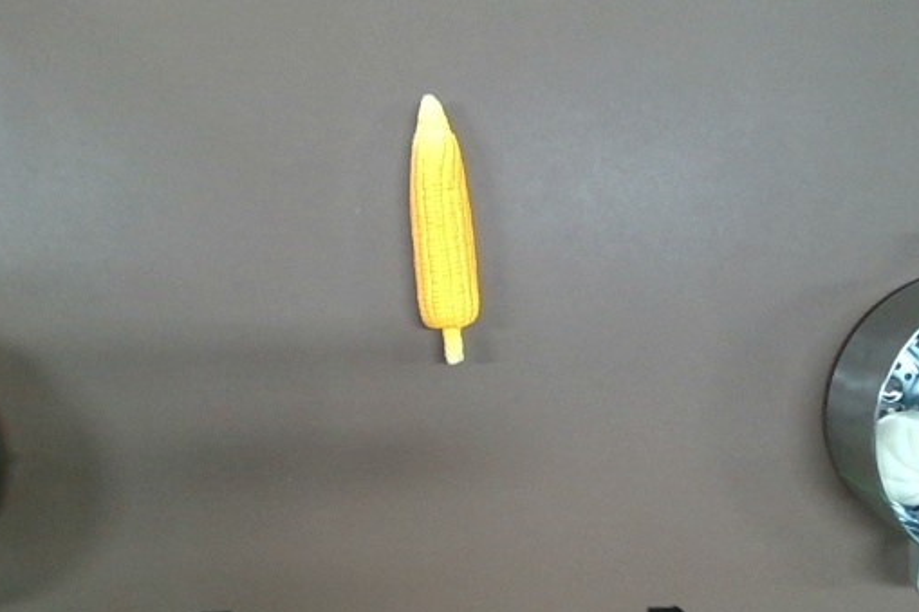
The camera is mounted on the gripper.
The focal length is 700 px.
the corn at pixel x=443, y=253 measured width = 0.046 m
the corn at pixel x=443, y=253 depth from viewpoint = 0.537 m
the corn at pixel x=443, y=253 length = 0.209 m
